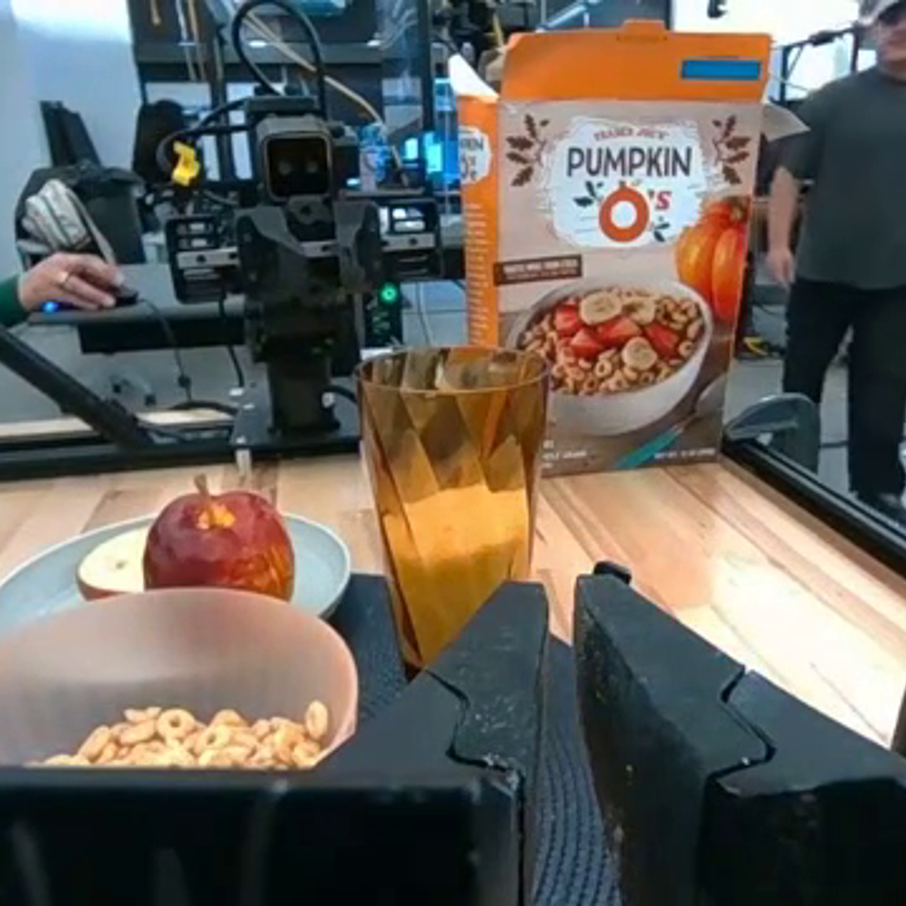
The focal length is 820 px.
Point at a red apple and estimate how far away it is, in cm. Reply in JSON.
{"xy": [220, 544], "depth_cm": 36.7}
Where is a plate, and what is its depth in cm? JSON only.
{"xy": [39, 592], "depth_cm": 44.9}
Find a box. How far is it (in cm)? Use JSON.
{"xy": [610, 149], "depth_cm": 59.2}
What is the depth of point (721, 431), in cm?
69.0
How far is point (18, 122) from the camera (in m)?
4.672
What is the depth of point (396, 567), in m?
0.376
